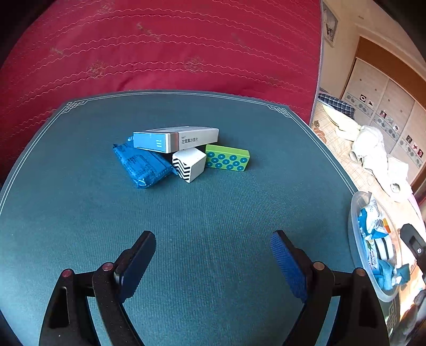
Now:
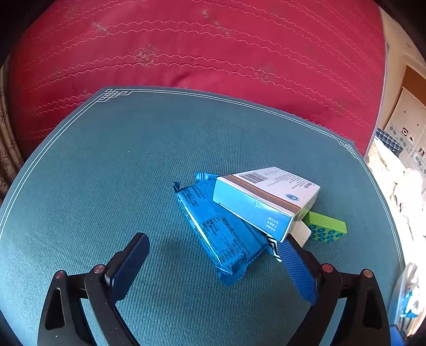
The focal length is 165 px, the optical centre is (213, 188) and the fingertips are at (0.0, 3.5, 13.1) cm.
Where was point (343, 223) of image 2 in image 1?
[245, 150]
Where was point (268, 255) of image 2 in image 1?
[176, 177]
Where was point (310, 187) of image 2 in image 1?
[208, 128]
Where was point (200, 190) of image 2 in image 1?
[128, 144]
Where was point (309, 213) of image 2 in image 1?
[207, 145]
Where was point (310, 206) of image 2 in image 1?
[208, 139]
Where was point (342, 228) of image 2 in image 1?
[244, 153]
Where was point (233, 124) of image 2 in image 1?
[167, 109]
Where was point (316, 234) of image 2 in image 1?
[220, 161]
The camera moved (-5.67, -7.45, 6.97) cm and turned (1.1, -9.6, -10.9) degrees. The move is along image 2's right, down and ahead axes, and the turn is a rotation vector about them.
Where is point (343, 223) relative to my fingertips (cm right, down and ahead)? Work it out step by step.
Same point in image 1: (245, 150)
Lens distortion: too large to triangulate
Estimated depth ≈ 14.1 cm
Right of the camera ≈ 14.6 cm
Down from the camera ≈ 3.9 cm
Offset = (right, down, depth) - fingertips = (14.6, 3.9, 14.1) - (0.0, 3.5, 13.1) = (14.6, 0.4, 1.0) cm
Between the fingers? no
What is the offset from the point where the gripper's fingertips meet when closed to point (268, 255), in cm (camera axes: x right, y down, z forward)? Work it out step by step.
Same point in image 1: (176, 177)
Lens distortion: too large to triangulate
Estimated depth ≈ 14.0 cm
Right of the camera ≈ 5.2 cm
Down from the camera ≈ 6.2 cm
Offset = (right, down, depth) - fingertips = (5.2, 6.2, 14.0) - (0.0, 3.5, 13.1) = (5.2, 2.7, 0.9) cm
Between the fingers? no
